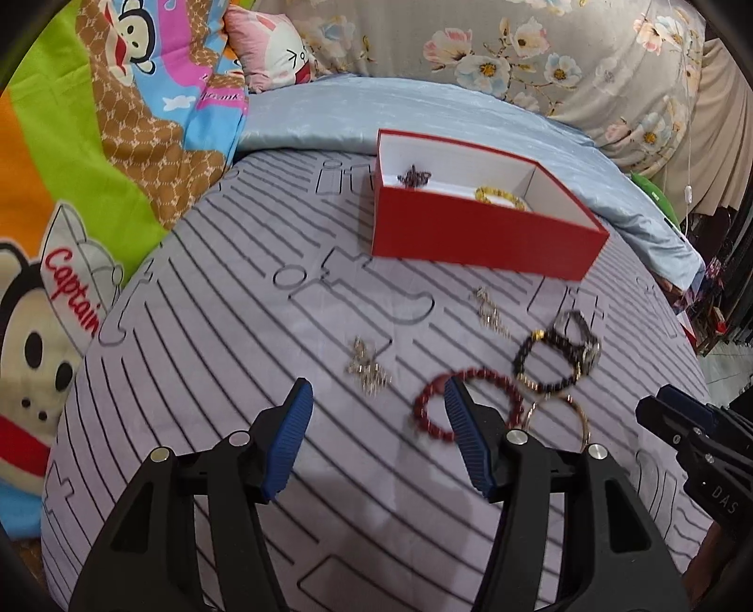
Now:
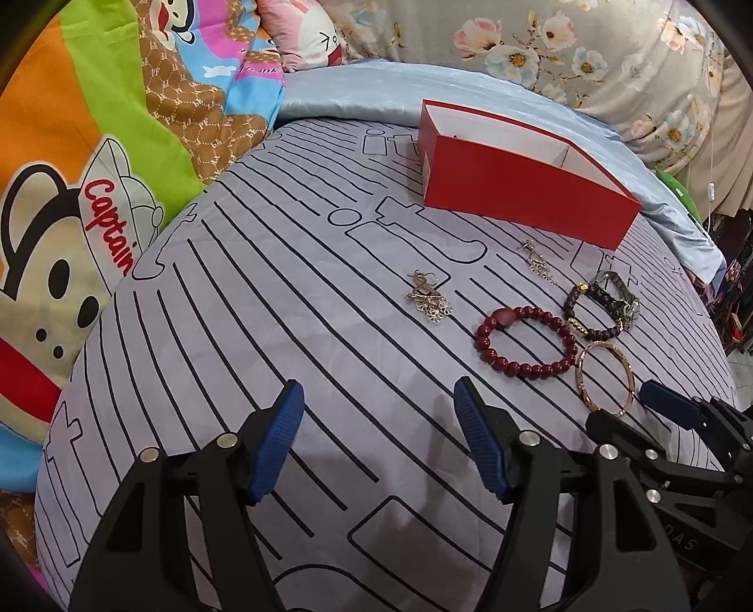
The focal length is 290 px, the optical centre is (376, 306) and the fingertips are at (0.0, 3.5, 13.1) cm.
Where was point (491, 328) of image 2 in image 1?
[428, 397]
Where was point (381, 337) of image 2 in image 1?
[318, 411]
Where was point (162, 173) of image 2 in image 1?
[119, 229]
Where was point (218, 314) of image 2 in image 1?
[172, 385]
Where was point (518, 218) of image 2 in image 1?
[473, 260]
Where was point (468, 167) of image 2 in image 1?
[417, 217]
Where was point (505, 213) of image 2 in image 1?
[458, 256]
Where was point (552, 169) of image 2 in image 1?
[509, 211]
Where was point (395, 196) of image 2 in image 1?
[343, 246]
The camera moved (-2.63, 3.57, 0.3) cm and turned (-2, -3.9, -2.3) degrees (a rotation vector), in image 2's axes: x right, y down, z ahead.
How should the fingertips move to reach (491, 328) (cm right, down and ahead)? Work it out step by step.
Same point in image 1: (428, 397)
Lens distortion: small
Without the rotation = (428, 397) rotated by (2, 3.9, 2.3) degrees = (444, 390)
Parallax in y = 390 - 328 = 62 px
Pixels from centre = 390 - 306 = 84 px
Depth = (focal length * move down - pixels from centre * move ahead) / parallax = (290 * 3.57 - 84 * 0.3) / 62 = (1035.3 - 25.2) / 62 = 1010.1 / 62 = 16.3 cm
Right of the camera: about 6.8 cm
Down from the camera: about 1.4 cm
Offset = (right, down, depth) - fingertips = (6.8, 1.4, 16.3) - (0.0, 3.5, 13.1) = (6.8, -2.1, 3.2) cm
Would closing now pinch that exact spot? no
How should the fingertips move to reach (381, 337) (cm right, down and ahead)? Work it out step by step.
Same point in image 1: (318, 411)
Lens distortion: too large to triangulate
Depth by eye: about 15.2 cm
Right of the camera = (x - centre x) * depth / focal length = (381 - 376) * 15.2 / 290 = 0.3 cm
Down from the camera = (y - centre y) * depth / focal length = (337 - 306) * 15.2 / 290 = 1.6 cm
Offset = (right, down, depth) - fingertips = (0.3, 1.6, 15.2) - (0.0, 3.5, 13.1) = (0.3, -1.9, 2.1) cm
Would closing now pinch that exact spot? no
